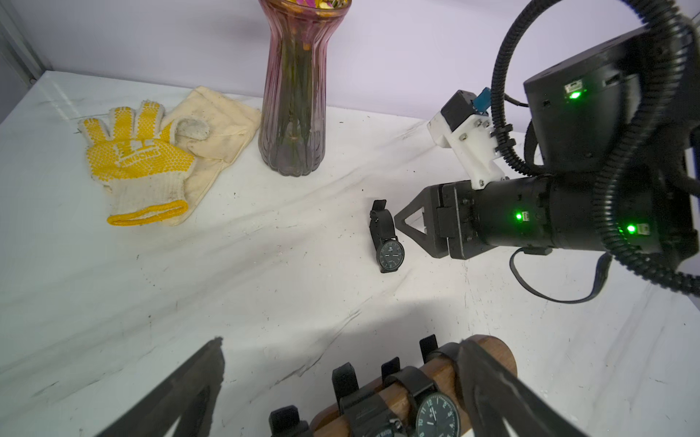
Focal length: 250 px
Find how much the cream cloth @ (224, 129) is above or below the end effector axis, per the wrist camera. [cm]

up 2.5

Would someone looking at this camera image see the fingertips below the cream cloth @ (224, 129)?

yes

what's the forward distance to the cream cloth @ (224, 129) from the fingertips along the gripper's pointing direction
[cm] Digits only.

34.9

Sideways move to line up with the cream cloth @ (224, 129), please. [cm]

left 19.3

